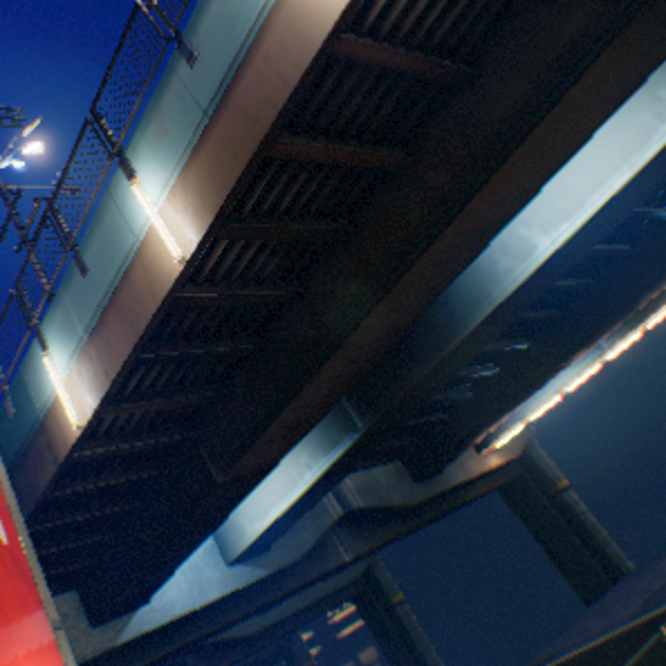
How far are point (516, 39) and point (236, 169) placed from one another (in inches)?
185

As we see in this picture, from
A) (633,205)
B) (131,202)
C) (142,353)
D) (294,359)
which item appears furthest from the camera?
(633,205)

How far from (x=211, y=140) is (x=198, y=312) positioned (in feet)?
12.8

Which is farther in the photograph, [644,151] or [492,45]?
[644,151]

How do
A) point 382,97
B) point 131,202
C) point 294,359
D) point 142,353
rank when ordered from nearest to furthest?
1. point 382,97
2. point 131,202
3. point 142,353
4. point 294,359

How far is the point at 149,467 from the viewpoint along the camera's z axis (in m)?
18.3

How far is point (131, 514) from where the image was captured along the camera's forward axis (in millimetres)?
19877

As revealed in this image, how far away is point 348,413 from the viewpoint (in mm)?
21508

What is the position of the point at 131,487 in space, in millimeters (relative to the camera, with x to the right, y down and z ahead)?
(-5445, 4001, 19013)

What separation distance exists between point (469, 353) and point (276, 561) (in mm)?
11991

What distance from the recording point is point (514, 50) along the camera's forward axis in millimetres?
11030

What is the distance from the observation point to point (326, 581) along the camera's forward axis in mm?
47454

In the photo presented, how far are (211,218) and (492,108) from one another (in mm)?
4707

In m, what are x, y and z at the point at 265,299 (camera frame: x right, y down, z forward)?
(-1.37, -0.71, 13.80)

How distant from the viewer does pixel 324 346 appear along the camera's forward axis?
14399 millimetres

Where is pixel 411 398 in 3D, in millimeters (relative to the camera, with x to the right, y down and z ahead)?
(1985, 1650, 20944)

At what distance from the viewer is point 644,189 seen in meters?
16.9

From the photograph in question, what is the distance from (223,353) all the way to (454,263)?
16.0 ft

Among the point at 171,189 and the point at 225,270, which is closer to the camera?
the point at 171,189

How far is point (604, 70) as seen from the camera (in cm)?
1082

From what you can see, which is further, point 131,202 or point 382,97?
point 131,202

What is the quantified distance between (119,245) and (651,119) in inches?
428

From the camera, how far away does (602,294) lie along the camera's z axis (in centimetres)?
2786
